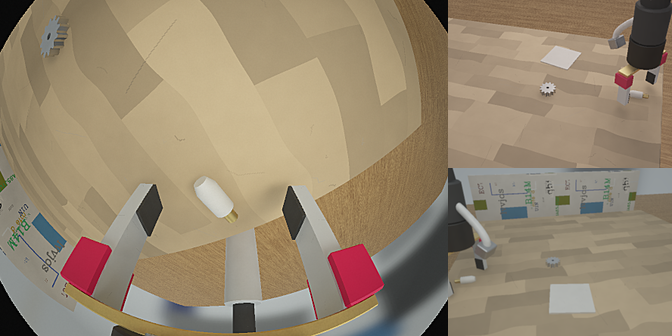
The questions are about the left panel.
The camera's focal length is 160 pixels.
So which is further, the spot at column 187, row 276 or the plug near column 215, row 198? The spot at column 187, row 276
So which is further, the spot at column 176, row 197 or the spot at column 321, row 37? The spot at column 176, row 197
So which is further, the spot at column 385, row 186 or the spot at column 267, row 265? The spot at column 267, row 265
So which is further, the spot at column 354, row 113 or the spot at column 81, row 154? The spot at column 81, row 154
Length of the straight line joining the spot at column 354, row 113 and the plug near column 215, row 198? 11.7 cm
